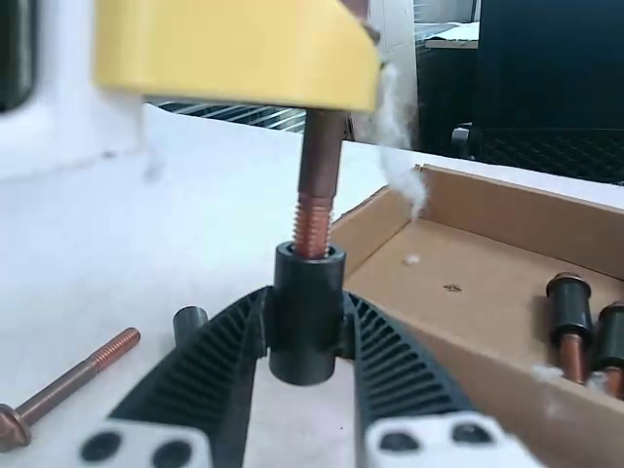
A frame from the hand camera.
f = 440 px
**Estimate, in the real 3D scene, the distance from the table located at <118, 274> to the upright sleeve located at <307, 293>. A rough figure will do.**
About 23 centimeters.

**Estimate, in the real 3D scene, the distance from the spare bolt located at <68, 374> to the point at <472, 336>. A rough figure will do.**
About 20 centimeters.

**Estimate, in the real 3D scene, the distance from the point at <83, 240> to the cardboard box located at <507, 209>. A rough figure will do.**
About 31 centimeters.

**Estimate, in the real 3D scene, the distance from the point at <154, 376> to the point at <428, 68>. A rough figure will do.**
About 144 centimeters.

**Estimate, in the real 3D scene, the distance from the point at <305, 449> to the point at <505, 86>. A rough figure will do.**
About 62 centimeters.

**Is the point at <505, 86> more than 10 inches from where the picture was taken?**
Yep.

